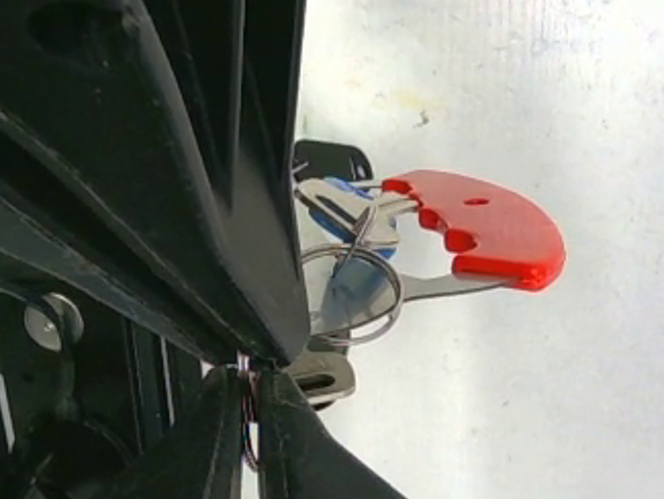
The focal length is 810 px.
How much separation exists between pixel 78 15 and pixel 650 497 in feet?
1.296

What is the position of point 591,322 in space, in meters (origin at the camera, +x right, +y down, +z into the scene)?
(0.115, 0.033, 0.368)

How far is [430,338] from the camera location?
14.86 inches

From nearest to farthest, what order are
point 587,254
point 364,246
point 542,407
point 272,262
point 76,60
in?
point 76,60 → point 272,262 → point 364,246 → point 587,254 → point 542,407

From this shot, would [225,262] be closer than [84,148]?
No

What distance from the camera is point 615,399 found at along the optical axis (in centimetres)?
37.8

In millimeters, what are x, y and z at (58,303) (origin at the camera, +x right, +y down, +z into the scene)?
(-132, 26, 377)

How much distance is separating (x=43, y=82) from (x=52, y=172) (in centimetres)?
2.5

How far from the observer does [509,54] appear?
1.108ft

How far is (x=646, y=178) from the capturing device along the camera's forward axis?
0.347 metres

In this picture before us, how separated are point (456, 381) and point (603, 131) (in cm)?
12.8

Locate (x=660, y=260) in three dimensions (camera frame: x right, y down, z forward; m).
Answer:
(0.140, 0.005, 0.357)

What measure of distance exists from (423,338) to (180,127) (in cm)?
30.7

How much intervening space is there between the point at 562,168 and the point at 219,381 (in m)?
0.253

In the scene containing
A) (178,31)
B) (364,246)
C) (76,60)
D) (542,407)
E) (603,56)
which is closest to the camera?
(76,60)

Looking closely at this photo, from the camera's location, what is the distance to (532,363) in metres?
0.376

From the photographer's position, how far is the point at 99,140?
0.256 feet

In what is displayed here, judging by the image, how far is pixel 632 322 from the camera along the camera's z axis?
0.366 metres

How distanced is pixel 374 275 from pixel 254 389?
0.148ft

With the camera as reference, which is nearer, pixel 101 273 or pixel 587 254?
pixel 101 273

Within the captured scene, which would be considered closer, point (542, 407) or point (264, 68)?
point (264, 68)

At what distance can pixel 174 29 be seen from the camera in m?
0.098

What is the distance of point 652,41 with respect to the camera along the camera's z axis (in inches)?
13.05
